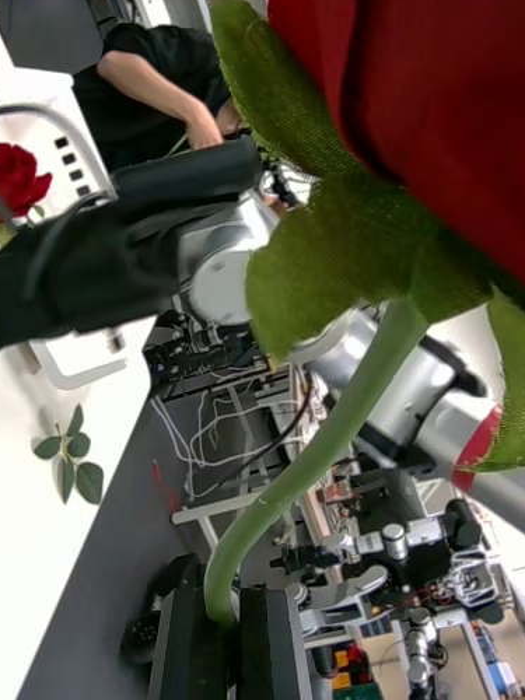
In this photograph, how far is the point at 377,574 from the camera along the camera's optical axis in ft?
7.395

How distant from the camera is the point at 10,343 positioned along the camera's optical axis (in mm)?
356

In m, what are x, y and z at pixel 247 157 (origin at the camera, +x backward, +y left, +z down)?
(-0.336, 0.010, -0.120)

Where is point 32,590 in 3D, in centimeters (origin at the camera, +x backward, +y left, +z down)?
(-55.5, 23.5, 24.6)

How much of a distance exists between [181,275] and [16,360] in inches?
14.96

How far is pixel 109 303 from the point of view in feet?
1.161

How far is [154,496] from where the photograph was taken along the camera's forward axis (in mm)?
2790

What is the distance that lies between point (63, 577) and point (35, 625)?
0.071 meters

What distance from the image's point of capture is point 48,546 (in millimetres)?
598

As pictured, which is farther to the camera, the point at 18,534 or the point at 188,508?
the point at 188,508

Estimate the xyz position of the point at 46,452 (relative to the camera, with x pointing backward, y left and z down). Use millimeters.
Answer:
(-641, 255, 122)

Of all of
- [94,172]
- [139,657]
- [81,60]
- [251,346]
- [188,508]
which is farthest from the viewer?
[81,60]

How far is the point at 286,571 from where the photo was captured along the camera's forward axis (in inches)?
86.77

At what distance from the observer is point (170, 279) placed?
1.166 ft

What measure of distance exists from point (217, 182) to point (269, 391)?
4729 mm

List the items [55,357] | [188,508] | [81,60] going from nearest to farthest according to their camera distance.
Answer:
[55,357] → [188,508] → [81,60]

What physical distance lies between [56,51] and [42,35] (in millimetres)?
125

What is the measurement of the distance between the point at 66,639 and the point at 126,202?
6.181ft

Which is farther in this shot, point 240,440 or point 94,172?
point 240,440

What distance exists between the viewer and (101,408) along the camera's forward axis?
820 millimetres

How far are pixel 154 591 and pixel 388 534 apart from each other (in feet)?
3.506

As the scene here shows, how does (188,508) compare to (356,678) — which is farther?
(356,678)

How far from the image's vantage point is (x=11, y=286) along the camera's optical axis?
0.334 meters
